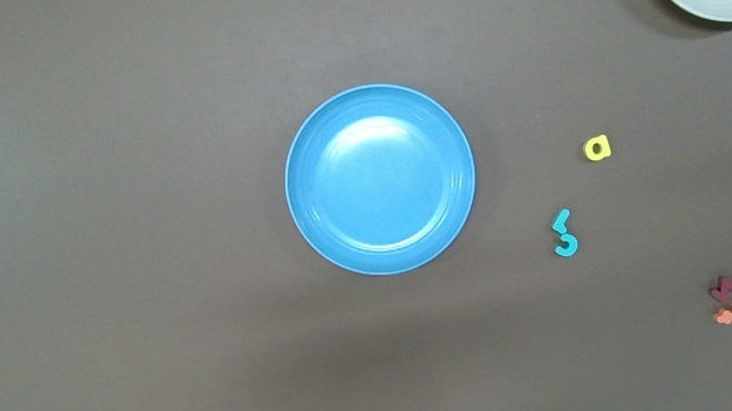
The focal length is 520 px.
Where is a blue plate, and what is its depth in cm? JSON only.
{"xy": [382, 166], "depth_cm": 55.1}
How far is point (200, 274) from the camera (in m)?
0.586
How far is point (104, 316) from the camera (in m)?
0.598
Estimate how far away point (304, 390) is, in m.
0.609
